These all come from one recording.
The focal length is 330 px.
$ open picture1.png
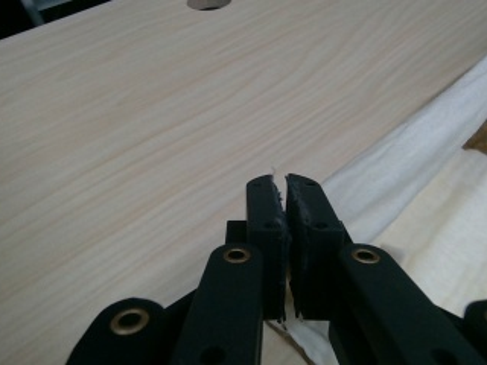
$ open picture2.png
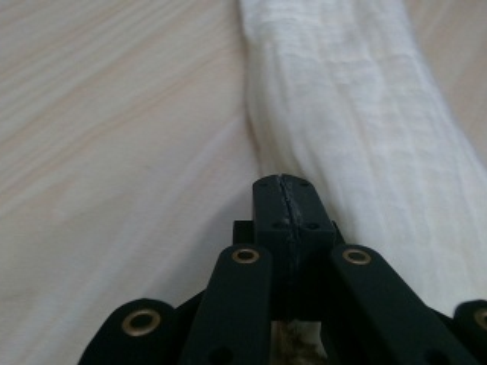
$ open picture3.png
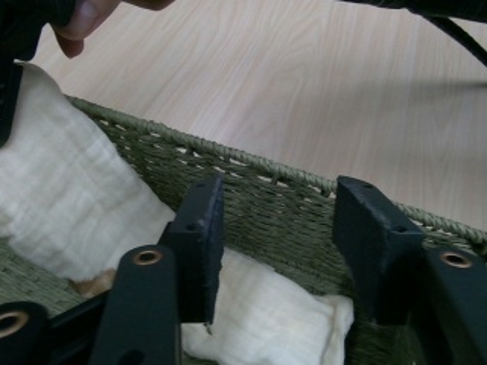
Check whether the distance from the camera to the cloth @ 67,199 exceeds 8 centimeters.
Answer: Yes.
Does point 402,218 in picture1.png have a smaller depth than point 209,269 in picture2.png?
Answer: No.
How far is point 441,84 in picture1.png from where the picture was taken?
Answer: Approx. 24.9 centimeters.
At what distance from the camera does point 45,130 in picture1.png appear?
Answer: Approx. 24.5 centimeters.
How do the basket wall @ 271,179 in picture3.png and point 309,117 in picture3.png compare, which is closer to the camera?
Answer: The basket wall @ 271,179 in picture3.png.
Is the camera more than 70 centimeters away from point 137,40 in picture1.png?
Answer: No.
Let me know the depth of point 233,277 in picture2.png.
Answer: Approx. 6.5 centimeters.
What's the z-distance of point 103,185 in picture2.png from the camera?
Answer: Approx. 11.9 centimeters.
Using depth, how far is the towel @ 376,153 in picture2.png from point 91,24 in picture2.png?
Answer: Approx. 14.0 centimeters.
